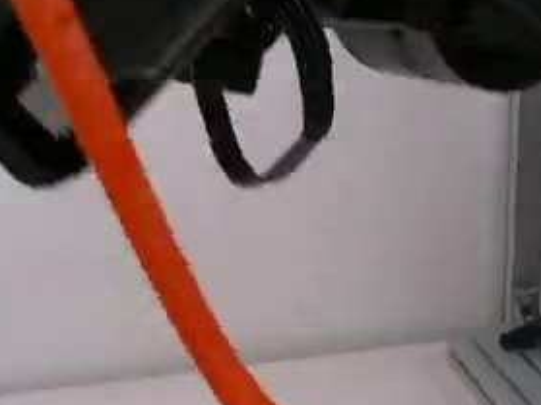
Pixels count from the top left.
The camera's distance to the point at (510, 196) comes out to 90.4 cm.
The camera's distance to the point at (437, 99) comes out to 87.5 cm.
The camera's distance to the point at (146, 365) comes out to 92.5 cm.
